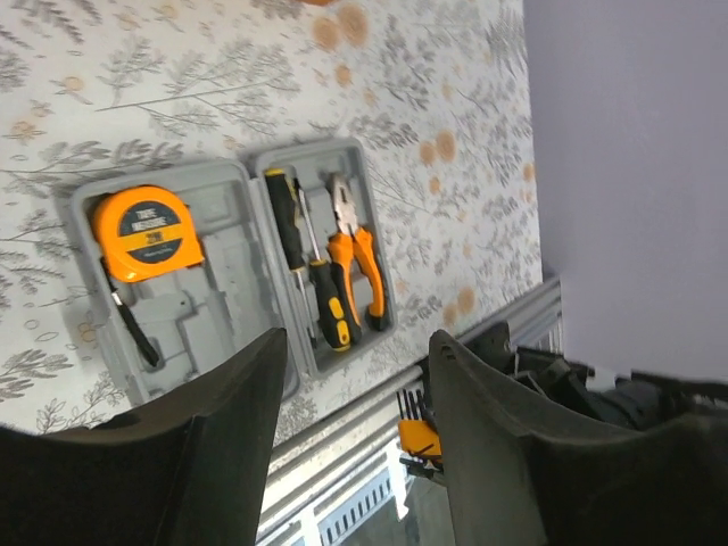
Q: Quick sanity check: is the tool case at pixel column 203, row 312 closer than 19 inches to the end effector tips?
A: yes
Q: fingertips to the tape measure, forward component along the gripper's pointing direction only? Round it.
A: 5 inches
Q: Estimate the distance from the fingertips to the orange-handled pliers. Round it.
A: 11 inches
